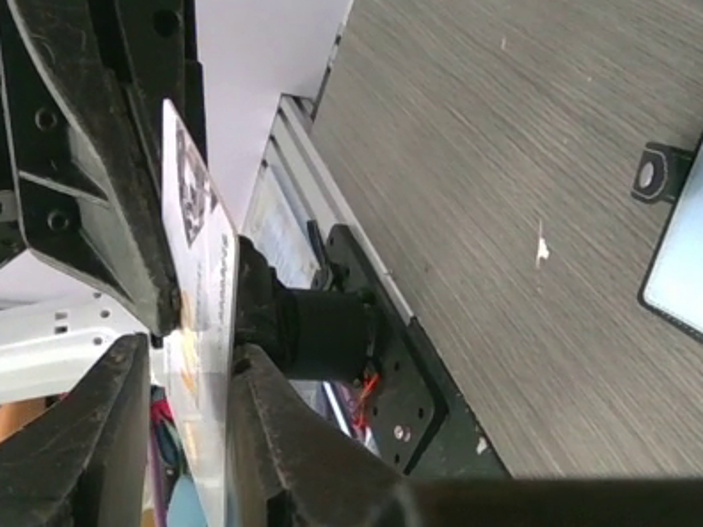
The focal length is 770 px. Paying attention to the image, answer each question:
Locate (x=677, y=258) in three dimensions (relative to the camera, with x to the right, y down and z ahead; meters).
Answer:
(0.118, -0.002, 0.311)

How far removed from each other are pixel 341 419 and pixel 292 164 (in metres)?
0.26

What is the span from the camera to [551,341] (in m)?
0.39

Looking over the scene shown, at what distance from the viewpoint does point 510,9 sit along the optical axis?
440 millimetres

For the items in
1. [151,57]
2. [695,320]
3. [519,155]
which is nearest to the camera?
[151,57]

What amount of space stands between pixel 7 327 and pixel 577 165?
339 millimetres

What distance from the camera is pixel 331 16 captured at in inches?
27.38

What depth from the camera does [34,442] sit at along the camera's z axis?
86 mm

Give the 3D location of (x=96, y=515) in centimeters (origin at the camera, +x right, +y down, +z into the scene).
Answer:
(-2.3, 2.3, 6.5)

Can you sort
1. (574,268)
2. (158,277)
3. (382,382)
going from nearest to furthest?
(158,277) → (574,268) → (382,382)

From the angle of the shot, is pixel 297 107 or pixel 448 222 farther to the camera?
pixel 297 107

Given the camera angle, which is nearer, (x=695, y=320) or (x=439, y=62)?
(x=695, y=320)

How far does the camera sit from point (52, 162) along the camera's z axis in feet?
0.67

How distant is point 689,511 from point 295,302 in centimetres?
47.0

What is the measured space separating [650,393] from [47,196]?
0.25 meters

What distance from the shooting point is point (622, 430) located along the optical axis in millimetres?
345

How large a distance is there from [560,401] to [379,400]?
15.9 cm

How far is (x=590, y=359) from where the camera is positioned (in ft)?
1.20

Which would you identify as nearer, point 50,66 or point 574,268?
point 50,66

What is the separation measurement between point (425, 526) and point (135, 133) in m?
0.16

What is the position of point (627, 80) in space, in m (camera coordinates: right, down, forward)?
(0.116, -0.079, 0.359)

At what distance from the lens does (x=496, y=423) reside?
16.53 inches

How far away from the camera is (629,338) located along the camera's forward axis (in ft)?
1.14
